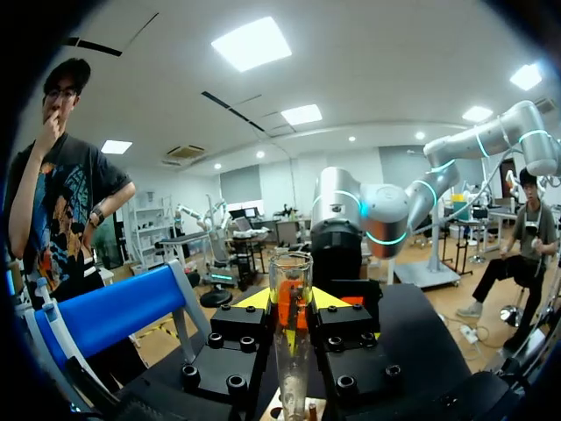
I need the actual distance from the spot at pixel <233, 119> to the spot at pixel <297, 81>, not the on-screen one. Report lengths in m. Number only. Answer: 1.31
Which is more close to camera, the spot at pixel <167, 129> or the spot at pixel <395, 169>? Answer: spot at pixel <167, 129>
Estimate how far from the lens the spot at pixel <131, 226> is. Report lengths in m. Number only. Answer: 3.25
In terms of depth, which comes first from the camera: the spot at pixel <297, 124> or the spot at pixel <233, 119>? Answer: spot at pixel <233, 119>
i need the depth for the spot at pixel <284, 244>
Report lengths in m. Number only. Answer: 4.03
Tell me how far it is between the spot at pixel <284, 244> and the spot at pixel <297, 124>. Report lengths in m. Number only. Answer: 2.50
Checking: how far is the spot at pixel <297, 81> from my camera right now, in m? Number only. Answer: 1.89
